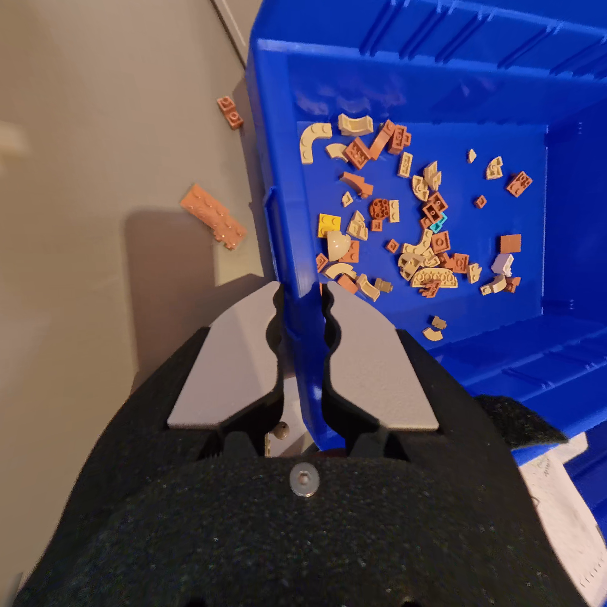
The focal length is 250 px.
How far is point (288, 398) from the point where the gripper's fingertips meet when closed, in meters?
0.09

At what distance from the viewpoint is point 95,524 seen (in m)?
0.05

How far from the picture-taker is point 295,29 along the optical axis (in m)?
0.11

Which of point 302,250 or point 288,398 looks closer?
point 302,250

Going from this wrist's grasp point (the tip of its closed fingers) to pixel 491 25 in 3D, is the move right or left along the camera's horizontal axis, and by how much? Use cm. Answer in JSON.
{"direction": "right", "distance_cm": 9.0}

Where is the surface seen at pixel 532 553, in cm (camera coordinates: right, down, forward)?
(4.0, 4.3, 4.4)

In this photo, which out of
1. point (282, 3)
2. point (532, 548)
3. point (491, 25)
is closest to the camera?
point (532, 548)

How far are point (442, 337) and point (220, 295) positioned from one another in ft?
0.62

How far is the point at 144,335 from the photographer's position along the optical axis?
0.509 ft

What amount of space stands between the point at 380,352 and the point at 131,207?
15.6 centimetres

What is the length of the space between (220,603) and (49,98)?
0.21 m

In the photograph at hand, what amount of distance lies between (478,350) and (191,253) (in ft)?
0.77

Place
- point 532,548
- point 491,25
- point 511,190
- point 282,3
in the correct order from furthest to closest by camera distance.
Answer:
point 511,190 > point 491,25 > point 282,3 > point 532,548

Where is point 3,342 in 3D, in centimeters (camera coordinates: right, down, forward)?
(-15.8, 2.0, 13.4)

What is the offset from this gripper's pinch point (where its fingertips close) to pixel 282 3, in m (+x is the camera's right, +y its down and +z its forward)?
(-0.008, -0.106, -0.046)

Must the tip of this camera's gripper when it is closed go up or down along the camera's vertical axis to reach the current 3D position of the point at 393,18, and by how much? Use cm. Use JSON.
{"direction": "up", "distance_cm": 11.3}

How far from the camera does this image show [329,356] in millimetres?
82

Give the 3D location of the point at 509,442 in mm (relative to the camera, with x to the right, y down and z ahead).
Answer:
(98, 66, 121)

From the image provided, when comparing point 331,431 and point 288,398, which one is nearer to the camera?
point 331,431

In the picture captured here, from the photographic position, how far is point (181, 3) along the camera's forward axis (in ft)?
0.47

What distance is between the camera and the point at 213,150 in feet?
0.51

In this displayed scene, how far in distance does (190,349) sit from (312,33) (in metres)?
0.14

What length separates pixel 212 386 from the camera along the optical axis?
72 mm

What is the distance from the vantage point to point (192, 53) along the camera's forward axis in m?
0.15

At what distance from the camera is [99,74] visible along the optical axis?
5.32 inches

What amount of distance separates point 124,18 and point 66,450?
0.24 metres
